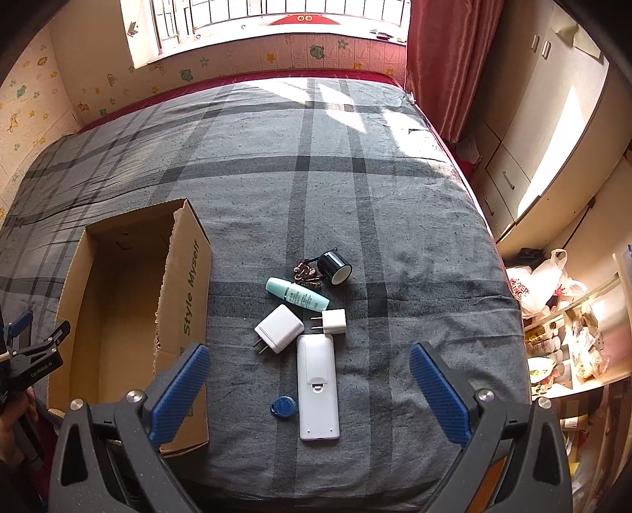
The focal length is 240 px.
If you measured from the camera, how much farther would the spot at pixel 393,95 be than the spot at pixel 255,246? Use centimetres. 25.5cm
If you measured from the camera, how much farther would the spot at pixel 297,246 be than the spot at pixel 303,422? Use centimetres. 12.5cm
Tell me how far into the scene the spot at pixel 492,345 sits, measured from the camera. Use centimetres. 27.1cm
